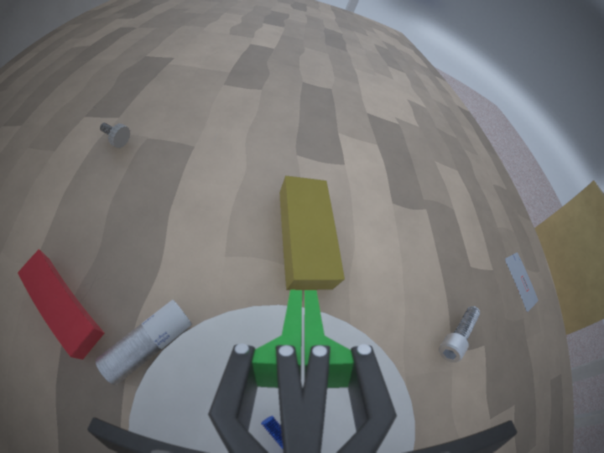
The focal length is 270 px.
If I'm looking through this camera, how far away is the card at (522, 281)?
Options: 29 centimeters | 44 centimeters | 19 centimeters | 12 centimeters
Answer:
29 centimeters
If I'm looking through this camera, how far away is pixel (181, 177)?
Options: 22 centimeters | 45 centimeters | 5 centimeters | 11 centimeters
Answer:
22 centimeters
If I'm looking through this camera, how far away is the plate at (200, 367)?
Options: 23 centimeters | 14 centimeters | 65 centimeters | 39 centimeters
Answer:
14 centimeters
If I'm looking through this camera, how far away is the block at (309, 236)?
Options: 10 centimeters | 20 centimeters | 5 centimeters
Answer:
20 centimeters
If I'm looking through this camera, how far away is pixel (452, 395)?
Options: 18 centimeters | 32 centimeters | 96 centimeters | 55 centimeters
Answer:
18 centimeters
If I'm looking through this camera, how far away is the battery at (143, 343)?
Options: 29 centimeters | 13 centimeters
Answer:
13 centimeters
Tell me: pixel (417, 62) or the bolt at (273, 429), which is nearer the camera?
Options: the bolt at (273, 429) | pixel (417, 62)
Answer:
the bolt at (273, 429)
